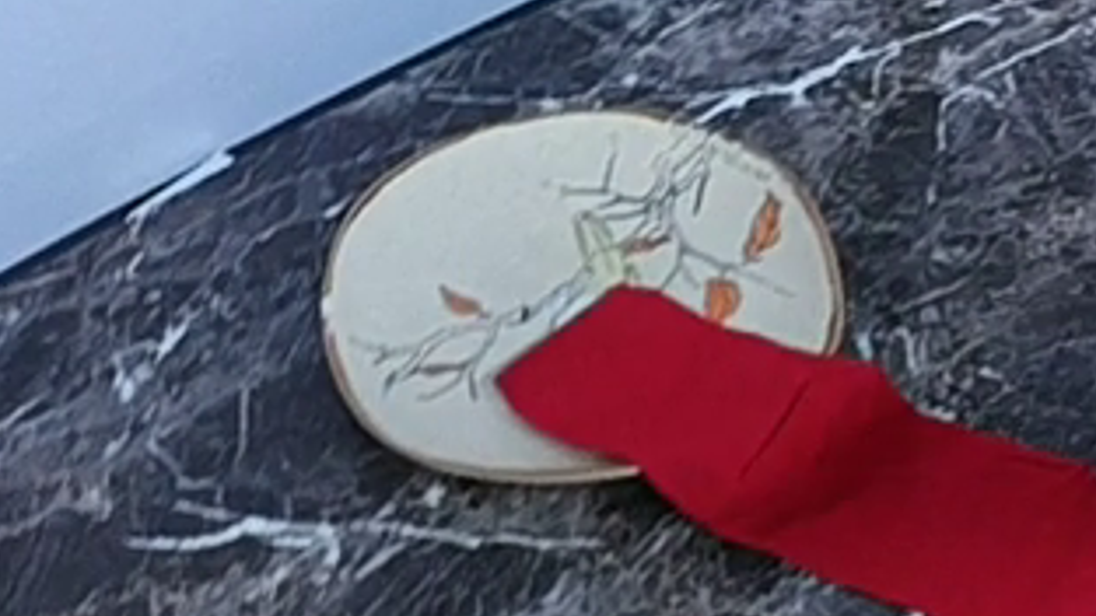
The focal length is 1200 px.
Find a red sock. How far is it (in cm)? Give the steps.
Pixel: (793, 449)
Endpoints: (777, 555), (856, 365)
Size in the image = sqrt((856 - 777)^2 + (555 - 365)^2) = 206 px
Physical size ≈ 6.9 cm
Depth = focal length * physical size / size in the image = 1200 * 6.9 / 206 = 40.2 cm
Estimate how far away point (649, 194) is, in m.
0.509
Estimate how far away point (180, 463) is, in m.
0.415
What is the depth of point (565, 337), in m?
0.433
